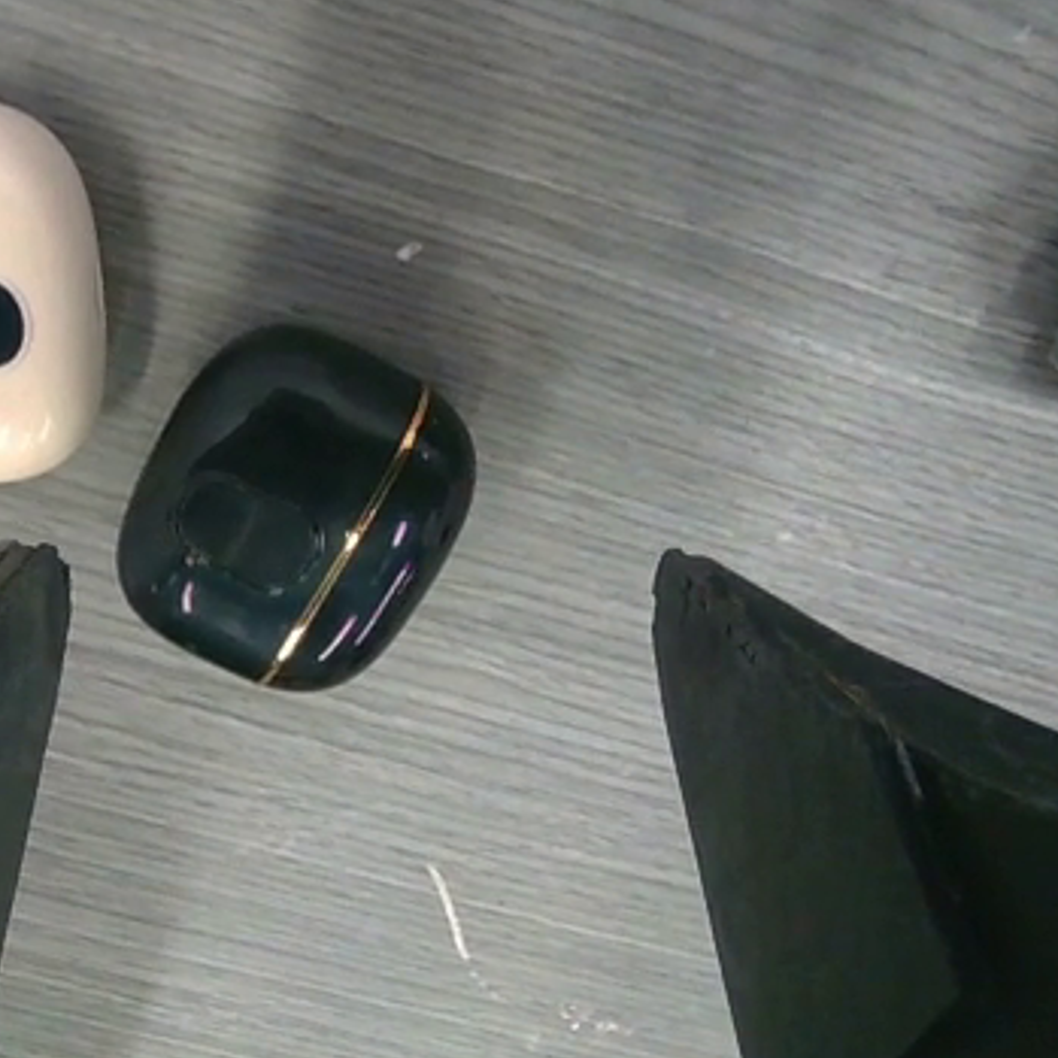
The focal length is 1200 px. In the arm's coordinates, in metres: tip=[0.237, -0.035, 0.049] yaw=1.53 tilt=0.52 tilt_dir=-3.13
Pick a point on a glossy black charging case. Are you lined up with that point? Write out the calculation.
Glossy black charging case: pixel (304, 486)
Spot straight below the gripper: (361, 528)
Error right in the picture ≈ -0.008 m
Error up in the picture ≈ 0.006 m
Picture right, in the arm's axes = (cos(yaw), sin(yaw)) = (cos(1.53), sin(1.53)) = (0.041, 0.999)
Picture up, in the arm's axes = (-sin(yaw), cos(yaw)) = (-0.999, 0.041)
Move = error right × picture right + error up × picture up = -0.008 × (0.041, 0.999) + 0.006 × (-0.999, 0.041) = (-0.006, -0.008) m
New position = tip + move = (0.237, -0.035) + (-0.006, -0.008) = (0.231, -0.043) m
Length of the move = √((-0.006)² + (-0.008)²) = 0.010 m
Lined up (within 0.02 m)? 0.010 < 0.02, so yes
